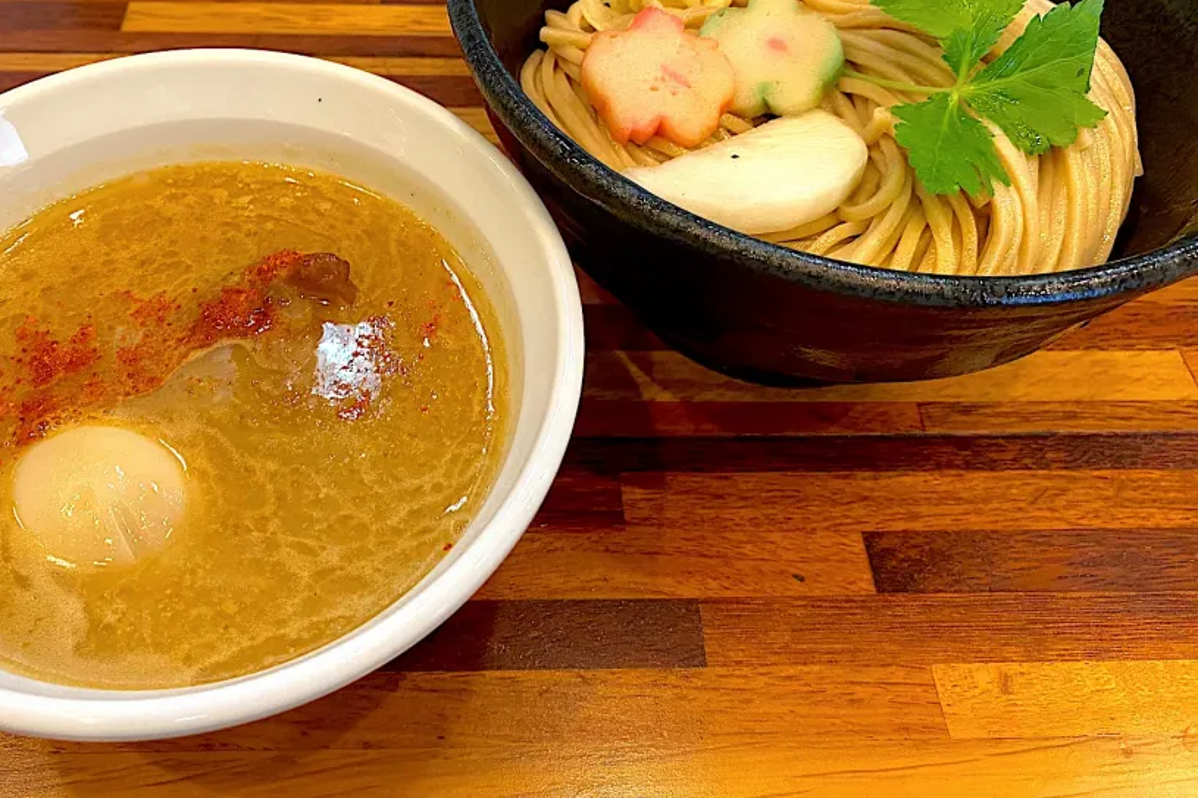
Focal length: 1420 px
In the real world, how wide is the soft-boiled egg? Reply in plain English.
Measured across, the soft-boiled egg comes to 3.9 centimeters.
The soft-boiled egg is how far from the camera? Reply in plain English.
Seen from the camera, the soft-boiled egg lies at a depth of 32.2 centimeters.
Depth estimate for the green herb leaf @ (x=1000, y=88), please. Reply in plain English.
From the lens, the green herb leaf @ (x=1000, y=88) is about 36.6 centimeters away.
